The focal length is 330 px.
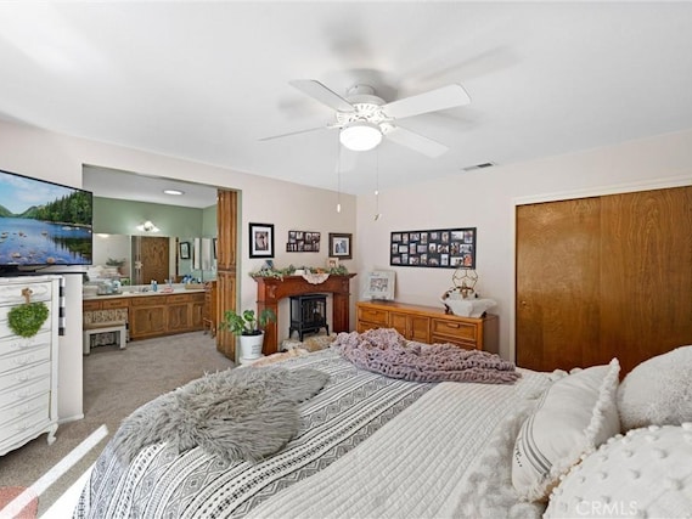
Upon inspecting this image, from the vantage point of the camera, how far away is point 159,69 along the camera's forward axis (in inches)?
65.3

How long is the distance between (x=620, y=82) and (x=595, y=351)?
231cm

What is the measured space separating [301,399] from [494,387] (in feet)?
3.38

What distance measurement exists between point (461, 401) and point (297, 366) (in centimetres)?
91

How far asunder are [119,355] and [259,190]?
9.59ft

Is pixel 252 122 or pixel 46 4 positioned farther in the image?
pixel 252 122

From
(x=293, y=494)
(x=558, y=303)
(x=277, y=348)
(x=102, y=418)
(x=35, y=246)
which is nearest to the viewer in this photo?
(x=293, y=494)

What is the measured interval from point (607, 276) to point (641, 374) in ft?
7.93

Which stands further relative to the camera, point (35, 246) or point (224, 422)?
point (35, 246)

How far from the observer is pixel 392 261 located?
4.65 metres

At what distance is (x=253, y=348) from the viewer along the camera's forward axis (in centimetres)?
364

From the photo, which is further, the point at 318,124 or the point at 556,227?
the point at 556,227

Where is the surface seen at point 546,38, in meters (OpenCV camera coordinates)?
(0.89, -0.99, 1.51)

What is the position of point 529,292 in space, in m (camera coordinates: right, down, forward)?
(1.88, 0.34, 3.47)

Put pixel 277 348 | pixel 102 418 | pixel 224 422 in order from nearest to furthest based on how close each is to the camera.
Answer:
pixel 224 422 → pixel 102 418 → pixel 277 348

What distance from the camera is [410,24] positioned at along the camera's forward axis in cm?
139

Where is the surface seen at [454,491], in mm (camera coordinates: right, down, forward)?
(299, 650, 929)

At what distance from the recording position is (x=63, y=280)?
235 cm

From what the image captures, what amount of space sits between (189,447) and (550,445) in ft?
3.62

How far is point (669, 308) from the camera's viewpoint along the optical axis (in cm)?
276

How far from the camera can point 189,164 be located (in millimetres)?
3291

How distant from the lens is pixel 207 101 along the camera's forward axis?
201cm

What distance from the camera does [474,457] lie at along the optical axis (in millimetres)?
1097
